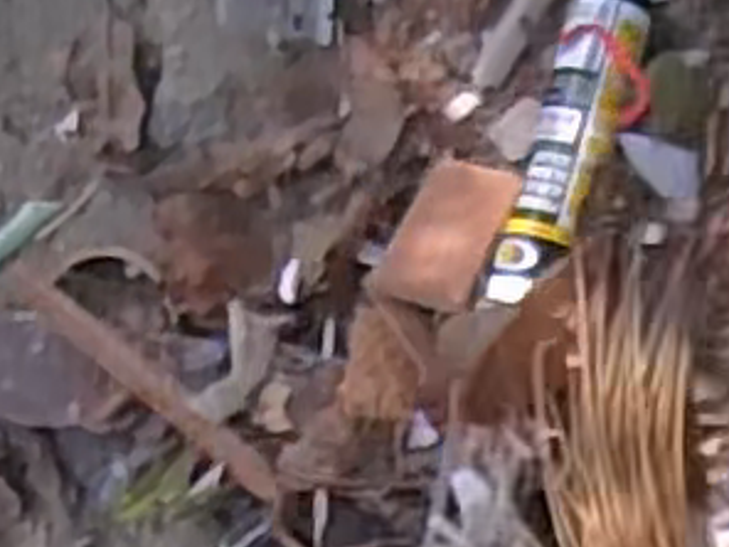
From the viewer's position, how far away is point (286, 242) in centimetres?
96.8

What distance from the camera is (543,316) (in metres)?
0.875

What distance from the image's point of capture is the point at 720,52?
945 mm

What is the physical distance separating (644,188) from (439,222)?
0.401ft

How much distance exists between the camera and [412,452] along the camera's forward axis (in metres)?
0.913

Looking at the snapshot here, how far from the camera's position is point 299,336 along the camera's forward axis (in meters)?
0.944

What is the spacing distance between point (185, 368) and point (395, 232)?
5.75 inches

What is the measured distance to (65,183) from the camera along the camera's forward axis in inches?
38.78

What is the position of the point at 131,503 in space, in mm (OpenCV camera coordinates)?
(-138, 138, 984)

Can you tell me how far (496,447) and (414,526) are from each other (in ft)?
0.261

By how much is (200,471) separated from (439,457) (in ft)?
0.447

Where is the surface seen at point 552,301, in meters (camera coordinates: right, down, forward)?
(0.105, 0.016, 0.879)

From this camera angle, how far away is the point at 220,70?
0.975m

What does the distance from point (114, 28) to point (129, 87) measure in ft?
0.120

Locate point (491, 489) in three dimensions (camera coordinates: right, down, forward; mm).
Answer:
(69, 116, 861)

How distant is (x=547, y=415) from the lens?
851 millimetres

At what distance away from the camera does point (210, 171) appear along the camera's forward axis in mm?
970

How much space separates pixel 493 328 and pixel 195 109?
0.806 ft
